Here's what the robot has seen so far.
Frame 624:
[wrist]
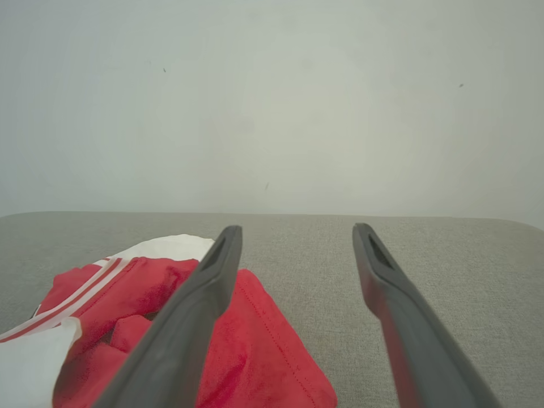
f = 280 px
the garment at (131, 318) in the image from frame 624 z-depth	21 cm
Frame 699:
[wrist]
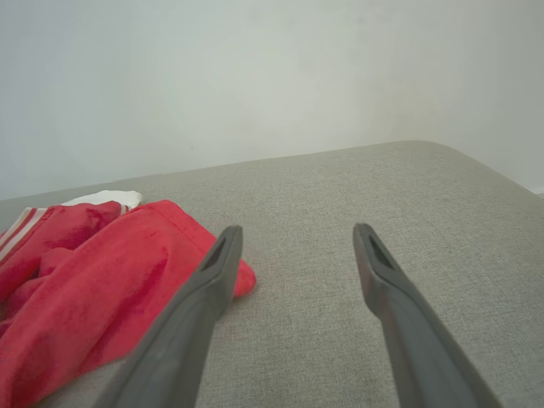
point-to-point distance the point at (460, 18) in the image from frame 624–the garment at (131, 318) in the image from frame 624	63 cm
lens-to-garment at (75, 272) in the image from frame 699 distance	20 cm
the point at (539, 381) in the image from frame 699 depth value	13 cm
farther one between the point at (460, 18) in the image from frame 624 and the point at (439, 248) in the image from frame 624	The point at (460, 18) in the image from frame 624
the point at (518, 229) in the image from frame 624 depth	37 cm
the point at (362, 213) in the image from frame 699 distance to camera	29 cm
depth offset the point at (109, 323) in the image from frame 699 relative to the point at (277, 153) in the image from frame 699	-46 cm
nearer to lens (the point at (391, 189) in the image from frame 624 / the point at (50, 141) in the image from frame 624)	The point at (391, 189) in the image from frame 624
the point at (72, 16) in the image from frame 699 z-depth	54 cm
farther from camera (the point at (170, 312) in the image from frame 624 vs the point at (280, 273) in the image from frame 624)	The point at (280, 273) in the image from frame 624
